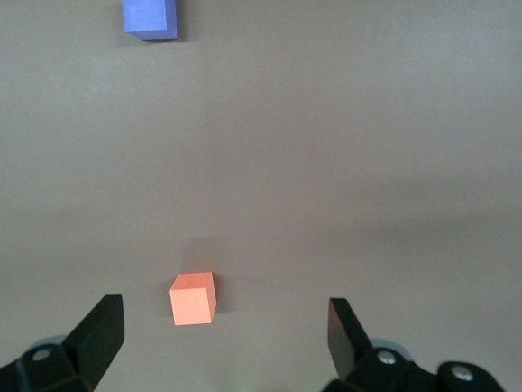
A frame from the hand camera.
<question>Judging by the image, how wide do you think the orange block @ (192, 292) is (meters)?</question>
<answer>about 0.070 m</answer>
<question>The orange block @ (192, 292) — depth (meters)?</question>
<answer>about 0.553 m</answer>
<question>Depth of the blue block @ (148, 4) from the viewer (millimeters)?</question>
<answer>about 475 mm</answer>
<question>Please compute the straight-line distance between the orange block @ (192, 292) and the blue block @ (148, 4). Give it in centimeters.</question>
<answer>about 42.9 cm</answer>
